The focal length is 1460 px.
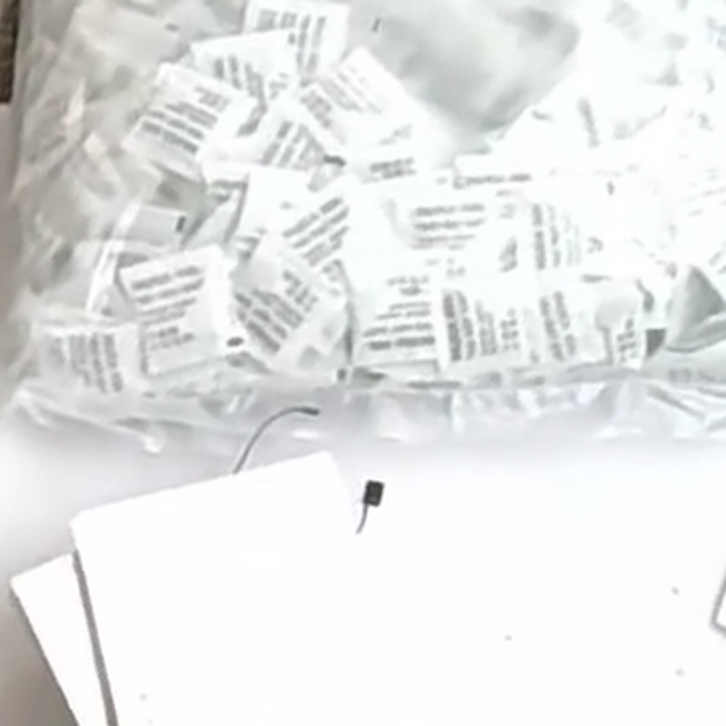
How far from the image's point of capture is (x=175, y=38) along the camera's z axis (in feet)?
2.00

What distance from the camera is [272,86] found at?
592 millimetres

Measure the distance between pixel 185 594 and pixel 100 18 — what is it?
0.26m

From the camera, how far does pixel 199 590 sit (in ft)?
1.68

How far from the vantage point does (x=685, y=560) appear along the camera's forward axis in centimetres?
58.2

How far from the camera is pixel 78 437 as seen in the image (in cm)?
56.3

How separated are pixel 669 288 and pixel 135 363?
216 mm

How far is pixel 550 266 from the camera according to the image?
581 millimetres

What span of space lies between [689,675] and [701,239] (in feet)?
0.58

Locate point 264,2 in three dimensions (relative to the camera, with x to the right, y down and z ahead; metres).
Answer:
(-0.041, -0.149, 0.616)

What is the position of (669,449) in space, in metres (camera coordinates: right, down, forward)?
(0.128, 0.036, 0.603)

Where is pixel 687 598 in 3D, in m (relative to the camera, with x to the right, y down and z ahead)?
(0.130, 0.094, 0.576)

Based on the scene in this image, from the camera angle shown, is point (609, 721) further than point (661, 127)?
No

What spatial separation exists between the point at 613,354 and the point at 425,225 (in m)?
0.09

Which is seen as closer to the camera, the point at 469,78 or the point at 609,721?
the point at 609,721

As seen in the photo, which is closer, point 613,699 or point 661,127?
point 613,699

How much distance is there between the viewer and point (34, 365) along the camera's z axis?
56.4 cm

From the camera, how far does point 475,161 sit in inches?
23.04

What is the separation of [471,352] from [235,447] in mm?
101

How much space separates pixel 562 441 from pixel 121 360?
0.18 m

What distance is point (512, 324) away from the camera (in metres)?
0.58
